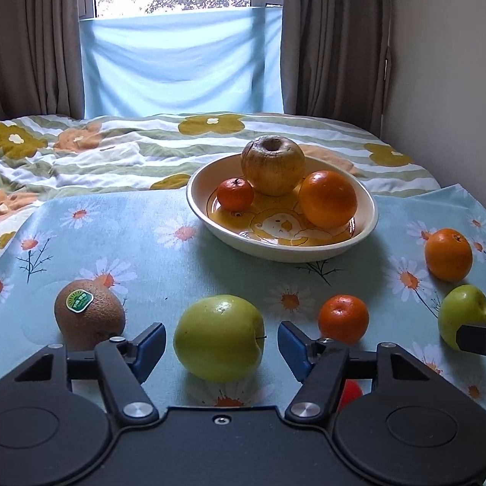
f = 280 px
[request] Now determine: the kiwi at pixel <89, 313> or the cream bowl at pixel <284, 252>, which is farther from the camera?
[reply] the cream bowl
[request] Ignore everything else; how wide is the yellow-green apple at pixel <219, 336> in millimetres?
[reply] ~47 mm
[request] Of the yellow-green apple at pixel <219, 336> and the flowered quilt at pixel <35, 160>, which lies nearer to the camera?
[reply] the yellow-green apple
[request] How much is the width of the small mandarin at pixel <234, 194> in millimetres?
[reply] ~39 mm
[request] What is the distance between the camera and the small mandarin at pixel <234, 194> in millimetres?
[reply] ~279 mm
